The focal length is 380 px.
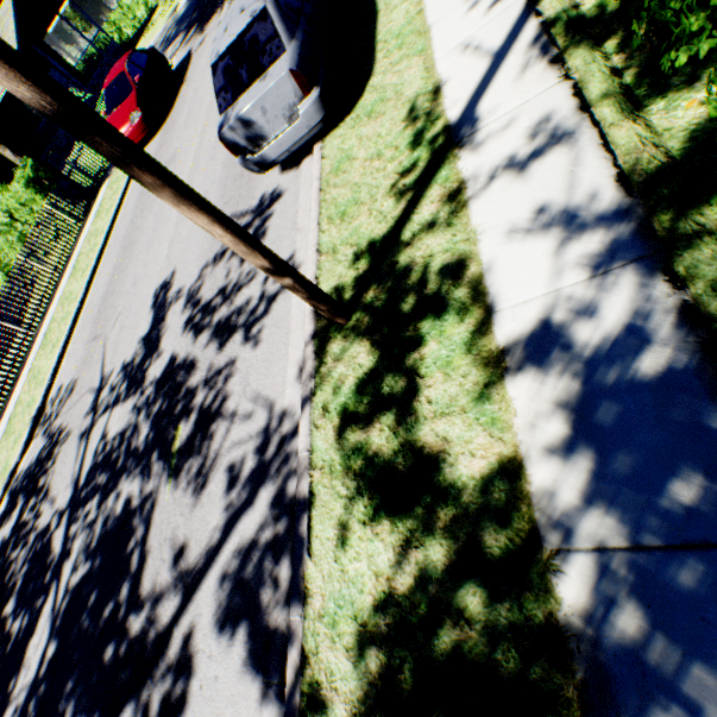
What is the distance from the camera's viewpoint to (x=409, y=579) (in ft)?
8.79

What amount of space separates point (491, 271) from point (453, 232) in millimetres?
671

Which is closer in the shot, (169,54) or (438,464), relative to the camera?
(438,464)

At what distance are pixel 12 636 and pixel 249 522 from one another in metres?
5.37

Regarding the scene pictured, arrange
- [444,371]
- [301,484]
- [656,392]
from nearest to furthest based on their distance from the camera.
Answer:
1. [656,392]
2. [444,371]
3. [301,484]

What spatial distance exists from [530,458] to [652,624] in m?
0.99

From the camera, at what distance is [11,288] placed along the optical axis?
41.9 ft

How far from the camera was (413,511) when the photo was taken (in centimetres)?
286

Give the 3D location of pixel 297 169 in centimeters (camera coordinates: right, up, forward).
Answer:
(-100, 314, 641)

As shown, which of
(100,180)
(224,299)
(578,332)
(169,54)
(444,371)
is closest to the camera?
(578,332)

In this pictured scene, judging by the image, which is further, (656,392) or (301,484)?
(301,484)

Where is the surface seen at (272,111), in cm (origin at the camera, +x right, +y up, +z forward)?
(-121, 351, 549)

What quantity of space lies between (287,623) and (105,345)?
25.6 ft

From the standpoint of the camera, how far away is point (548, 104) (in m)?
3.61

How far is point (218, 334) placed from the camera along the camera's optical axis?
230 inches

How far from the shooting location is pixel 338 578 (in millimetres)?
3011

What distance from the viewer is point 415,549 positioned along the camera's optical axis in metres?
2.74

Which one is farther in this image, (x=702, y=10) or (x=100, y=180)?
(x=100, y=180)

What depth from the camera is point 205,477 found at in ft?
15.4

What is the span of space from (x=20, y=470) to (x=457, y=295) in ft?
34.4

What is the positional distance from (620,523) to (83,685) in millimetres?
6065

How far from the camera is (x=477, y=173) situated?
3.82 metres

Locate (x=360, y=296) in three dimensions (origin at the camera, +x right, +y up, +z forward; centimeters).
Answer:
(3, 66, 412)
